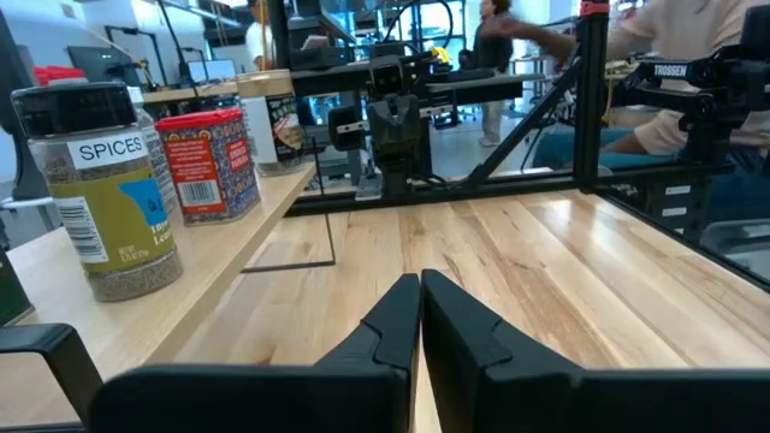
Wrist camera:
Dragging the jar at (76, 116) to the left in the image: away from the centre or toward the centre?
away from the centre
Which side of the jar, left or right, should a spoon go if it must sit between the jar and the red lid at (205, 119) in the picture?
right
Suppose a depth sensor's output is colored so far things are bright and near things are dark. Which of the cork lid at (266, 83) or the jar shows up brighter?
the cork lid
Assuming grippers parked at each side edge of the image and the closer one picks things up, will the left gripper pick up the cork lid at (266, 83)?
yes
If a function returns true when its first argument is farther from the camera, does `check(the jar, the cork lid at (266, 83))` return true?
no
